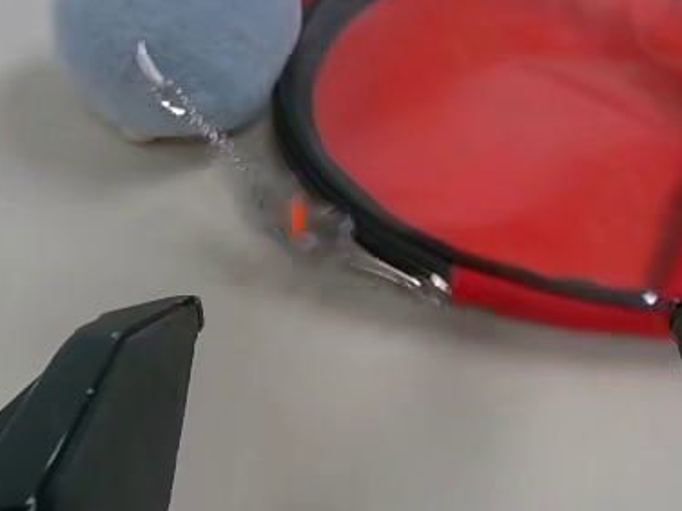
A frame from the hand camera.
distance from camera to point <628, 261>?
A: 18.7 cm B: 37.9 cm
A

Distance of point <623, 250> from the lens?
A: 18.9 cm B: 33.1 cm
A

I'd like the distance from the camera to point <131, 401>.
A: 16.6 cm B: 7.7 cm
B

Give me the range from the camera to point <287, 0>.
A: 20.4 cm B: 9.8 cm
A

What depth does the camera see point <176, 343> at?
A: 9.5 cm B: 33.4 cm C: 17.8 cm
A

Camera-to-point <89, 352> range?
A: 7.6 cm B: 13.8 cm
A

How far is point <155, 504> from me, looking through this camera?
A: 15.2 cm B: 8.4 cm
B

